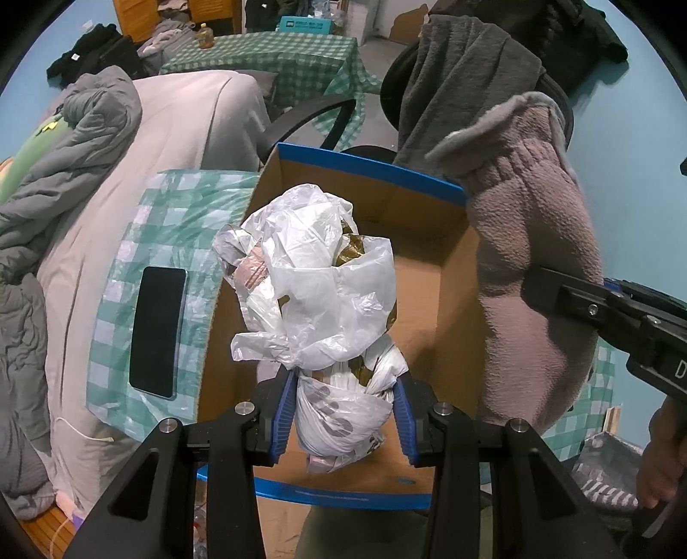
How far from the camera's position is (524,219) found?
0.294ft

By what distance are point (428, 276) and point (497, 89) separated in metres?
0.460

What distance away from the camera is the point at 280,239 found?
8.9 cm

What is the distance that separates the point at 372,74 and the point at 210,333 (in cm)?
182.0

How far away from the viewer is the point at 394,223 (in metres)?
0.322

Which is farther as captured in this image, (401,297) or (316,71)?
(316,71)

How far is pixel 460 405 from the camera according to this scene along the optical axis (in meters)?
0.217

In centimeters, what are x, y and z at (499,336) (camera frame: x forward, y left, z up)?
(10.7, -7.3, -2.2)

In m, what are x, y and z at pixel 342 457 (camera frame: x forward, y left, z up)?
(0.105, 0.000, -0.078)

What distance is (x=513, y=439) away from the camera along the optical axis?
5.6cm

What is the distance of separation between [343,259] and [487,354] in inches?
3.38

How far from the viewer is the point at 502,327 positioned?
0.106 metres

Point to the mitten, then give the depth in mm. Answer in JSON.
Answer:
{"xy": [528, 351], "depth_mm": 96}

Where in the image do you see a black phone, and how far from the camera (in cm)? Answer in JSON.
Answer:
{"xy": [157, 331], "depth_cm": 25.9}

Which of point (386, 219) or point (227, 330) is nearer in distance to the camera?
point (227, 330)

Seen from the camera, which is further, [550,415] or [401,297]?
[401,297]

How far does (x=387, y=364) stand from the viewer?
0.095 metres

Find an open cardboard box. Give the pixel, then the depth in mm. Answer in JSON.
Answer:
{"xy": [430, 275], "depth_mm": 323}

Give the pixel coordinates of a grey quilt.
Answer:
(65,181)

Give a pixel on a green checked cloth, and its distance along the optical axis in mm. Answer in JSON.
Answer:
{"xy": [180, 207], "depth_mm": 308}

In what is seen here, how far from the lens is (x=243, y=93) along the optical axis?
75.5 centimetres

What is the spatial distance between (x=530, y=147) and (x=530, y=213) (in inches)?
1.15
